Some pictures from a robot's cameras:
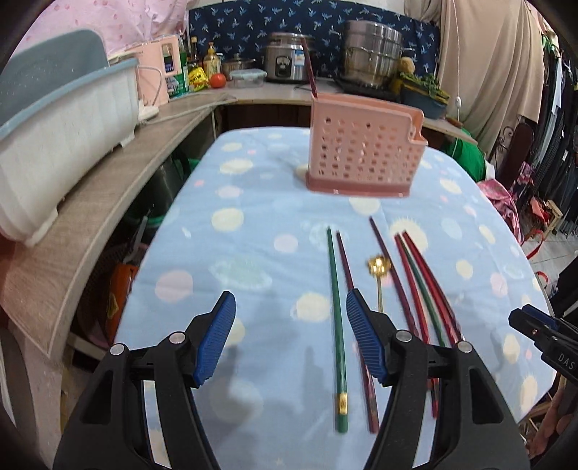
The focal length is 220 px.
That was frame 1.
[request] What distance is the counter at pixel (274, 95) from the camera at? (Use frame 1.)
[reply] 67.4 cm
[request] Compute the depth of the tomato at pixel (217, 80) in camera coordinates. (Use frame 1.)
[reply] 75.7 cm
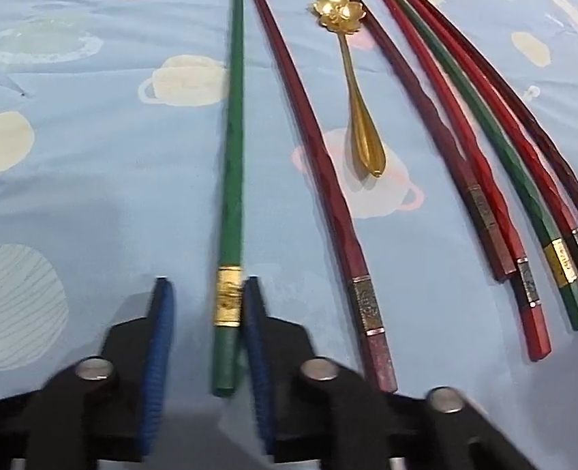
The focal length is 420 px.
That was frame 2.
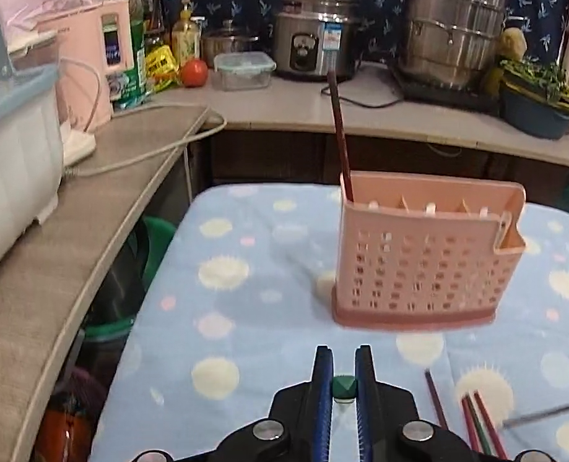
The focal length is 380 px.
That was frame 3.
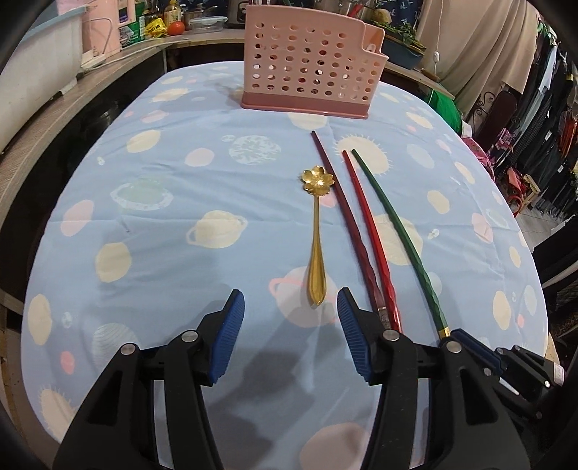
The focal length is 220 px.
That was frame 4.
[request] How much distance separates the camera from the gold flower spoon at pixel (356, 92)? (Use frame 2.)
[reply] 18.0 cm
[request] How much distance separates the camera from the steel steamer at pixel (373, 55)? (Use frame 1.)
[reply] 63.5 cm
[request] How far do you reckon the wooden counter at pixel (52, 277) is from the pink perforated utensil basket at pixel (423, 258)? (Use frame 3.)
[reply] 37.1 cm
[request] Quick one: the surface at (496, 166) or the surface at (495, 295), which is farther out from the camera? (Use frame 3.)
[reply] the surface at (496, 166)
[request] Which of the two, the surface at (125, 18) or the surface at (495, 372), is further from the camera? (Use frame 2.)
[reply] the surface at (125, 18)
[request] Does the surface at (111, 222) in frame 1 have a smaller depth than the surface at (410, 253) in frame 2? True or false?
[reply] false
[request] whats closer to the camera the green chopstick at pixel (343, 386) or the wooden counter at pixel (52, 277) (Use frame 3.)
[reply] the green chopstick
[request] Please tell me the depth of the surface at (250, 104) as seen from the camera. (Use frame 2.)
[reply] 16.7 cm
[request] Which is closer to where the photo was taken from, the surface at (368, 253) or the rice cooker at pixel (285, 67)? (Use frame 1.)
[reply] the surface at (368, 253)
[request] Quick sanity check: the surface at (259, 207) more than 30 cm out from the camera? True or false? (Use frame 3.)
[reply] true
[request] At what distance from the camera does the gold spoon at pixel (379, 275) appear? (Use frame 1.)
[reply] 24.1 cm
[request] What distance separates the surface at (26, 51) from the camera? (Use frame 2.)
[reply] 16.1 cm
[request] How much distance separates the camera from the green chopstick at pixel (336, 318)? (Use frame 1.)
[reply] 20.6 cm
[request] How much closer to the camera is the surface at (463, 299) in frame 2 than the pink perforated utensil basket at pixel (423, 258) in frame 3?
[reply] 17.3 cm
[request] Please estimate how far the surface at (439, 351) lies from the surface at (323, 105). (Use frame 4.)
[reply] 29.5 cm
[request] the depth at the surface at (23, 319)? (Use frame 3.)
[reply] 30.0 cm
